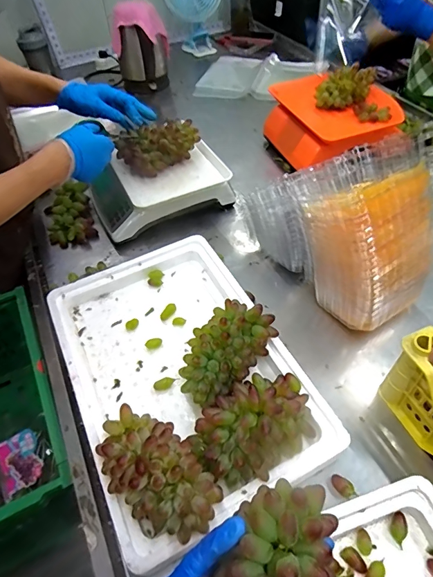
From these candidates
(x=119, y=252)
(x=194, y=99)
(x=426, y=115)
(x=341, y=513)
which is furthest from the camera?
(x=194, y=99)

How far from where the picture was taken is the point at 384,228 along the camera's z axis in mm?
514

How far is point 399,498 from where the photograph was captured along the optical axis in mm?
440

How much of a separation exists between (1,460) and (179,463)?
0.380 metres

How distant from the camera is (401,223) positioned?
528 mm

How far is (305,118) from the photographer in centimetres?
87.7

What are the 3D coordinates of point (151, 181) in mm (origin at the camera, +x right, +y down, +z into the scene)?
(-132, -217, 783)

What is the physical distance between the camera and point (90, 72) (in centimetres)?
129.2

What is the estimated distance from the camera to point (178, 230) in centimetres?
81.8

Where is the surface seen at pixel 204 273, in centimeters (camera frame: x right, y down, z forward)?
(-2.2, -2.7, 70.4)

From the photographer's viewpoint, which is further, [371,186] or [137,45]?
[137,45]

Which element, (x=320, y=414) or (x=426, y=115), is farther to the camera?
(x=426, y=115)

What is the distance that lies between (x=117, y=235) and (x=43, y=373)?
29.6cm

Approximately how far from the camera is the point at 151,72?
1137 millimetres

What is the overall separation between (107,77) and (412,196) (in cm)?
117.0

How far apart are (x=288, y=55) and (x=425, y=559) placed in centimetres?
151.5

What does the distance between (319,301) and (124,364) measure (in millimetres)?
336

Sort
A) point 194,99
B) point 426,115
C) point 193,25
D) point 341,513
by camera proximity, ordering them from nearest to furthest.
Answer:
point 341,513, point 426,115, point 194,99, point 193,25

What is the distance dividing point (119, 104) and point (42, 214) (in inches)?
11.41

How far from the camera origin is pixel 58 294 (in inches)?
25.60

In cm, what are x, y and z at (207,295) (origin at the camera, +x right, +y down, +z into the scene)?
(-1.6, 1.2, 67.7)

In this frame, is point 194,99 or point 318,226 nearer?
point 318,226

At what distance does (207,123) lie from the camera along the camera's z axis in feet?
3.414
